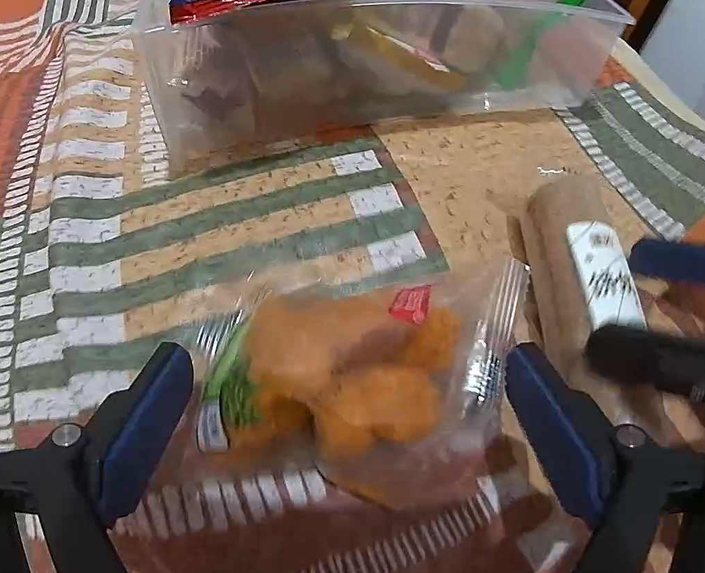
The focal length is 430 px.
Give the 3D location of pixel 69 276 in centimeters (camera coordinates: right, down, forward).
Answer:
(-11.8, -0.1, 15.0)

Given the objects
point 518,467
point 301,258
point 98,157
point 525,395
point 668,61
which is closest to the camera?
point 525,395

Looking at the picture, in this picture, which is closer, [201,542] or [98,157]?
[201,542]

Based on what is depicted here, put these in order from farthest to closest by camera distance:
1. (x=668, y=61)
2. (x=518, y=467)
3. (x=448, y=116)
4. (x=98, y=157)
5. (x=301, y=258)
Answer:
1. (x=668, y=61)
2. (x=448, y=116)
3. (x=98, y=157)
4. (x=301, y=258)
5. (x=518, y=467)

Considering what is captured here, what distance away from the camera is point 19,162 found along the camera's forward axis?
0.188 metres

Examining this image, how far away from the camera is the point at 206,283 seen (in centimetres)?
15.3

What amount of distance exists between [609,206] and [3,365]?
0.976 feet

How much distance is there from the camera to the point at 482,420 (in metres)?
0.105

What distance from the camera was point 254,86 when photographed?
160 mm

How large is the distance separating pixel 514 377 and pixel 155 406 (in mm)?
85

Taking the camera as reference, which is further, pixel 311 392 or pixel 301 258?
pixel 301 258

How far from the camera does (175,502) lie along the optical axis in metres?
0.114

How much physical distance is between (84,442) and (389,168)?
0.510 ft

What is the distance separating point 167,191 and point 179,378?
108mm

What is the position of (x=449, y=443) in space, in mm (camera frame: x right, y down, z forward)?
(25, 42, 105)

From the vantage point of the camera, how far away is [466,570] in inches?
3.97

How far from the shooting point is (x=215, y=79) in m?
0.149

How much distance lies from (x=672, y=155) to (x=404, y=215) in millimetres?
189

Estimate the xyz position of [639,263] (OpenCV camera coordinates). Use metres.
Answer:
(0.127, -0.006, 0.158)

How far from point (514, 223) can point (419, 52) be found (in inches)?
3.37

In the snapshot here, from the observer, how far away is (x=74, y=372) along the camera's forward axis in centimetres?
13.3

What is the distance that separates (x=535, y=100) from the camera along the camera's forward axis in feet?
0.692
